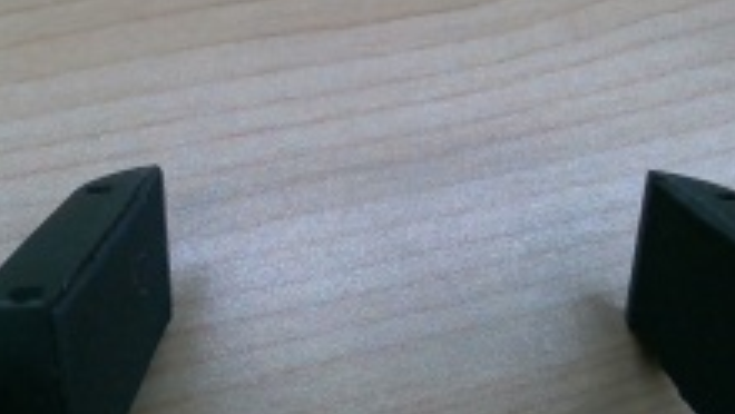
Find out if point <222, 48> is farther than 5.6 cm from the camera Yes.
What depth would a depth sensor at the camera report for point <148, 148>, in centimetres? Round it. 12
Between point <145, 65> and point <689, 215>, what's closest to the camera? point <689, 215>
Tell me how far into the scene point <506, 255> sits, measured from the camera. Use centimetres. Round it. 11
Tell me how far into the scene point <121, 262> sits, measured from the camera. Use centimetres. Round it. 8
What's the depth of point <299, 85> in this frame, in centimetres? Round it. 13
